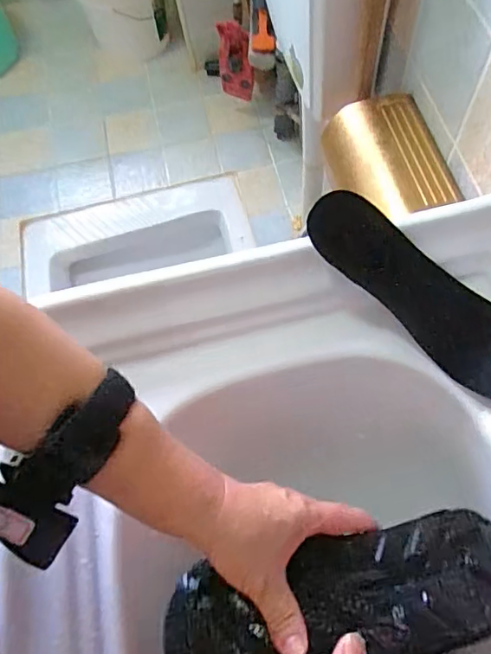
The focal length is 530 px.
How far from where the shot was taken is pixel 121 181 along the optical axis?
1.477m

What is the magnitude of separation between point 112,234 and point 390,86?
37.31 inches

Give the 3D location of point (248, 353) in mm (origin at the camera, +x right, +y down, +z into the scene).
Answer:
(7, 15, 457)

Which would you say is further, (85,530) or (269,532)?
(85,530)

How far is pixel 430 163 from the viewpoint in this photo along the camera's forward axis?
608mm

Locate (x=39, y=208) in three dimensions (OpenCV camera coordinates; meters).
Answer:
(-0.536, -0.342, 1.494)

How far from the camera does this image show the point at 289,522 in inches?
14.74

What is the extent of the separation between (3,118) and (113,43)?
0.398 m

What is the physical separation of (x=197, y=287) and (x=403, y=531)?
24.3 centimetres

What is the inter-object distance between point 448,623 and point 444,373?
17.0 centimetres

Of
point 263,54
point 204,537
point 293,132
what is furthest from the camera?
point 293,132

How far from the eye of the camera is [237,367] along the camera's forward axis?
45.6cm

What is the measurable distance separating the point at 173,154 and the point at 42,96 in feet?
1.479

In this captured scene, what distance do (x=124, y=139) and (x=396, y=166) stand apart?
113.7 cm

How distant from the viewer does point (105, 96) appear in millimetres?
1608

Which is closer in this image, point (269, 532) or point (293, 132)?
point (269, 532)

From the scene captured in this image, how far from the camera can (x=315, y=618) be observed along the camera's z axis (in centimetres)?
37.3

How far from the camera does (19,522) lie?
0.333m

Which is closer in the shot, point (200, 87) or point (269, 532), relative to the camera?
point (269, 532)

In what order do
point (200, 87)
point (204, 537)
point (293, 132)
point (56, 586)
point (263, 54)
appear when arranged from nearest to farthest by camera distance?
point (204, 537) → point (56, 586) → point (263, 54) → point (293, 132) → point (200, 87)

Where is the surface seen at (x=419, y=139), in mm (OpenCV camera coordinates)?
(222, -241, 613)

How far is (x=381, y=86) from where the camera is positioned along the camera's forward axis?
70.2cm

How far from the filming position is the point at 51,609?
16.00 inches
